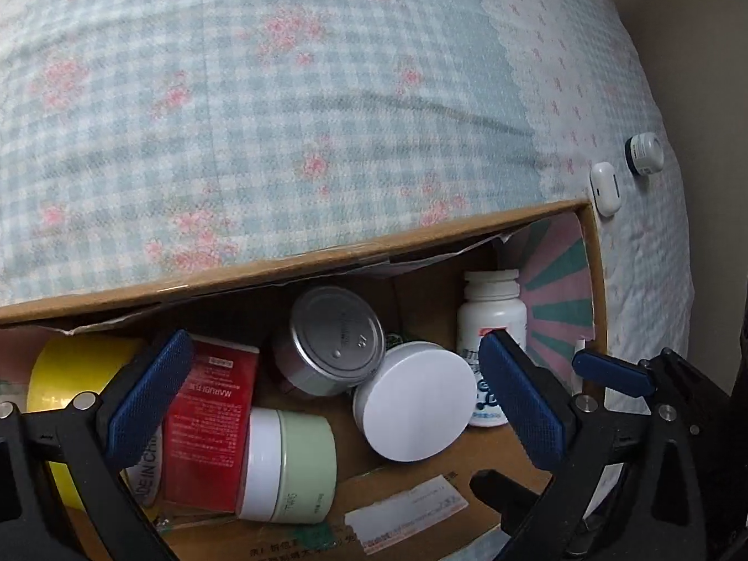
<question>Where the bed cover at (132,88) is the reference, is the small metal tin at (332,344) right or left of it in the photo?</question>
<answer>right</answer>
<question>Given that the cardboard box at (418,305) won't move, must the bed cover at (132,88) go left or right to reach it?</question>
<answer>right</answer>
<question>Is the small metal tin at (332,344) narrow enough for gripper fingers that max out at 20 millimeters? Yes or no?</question>
<answer>no</answer>
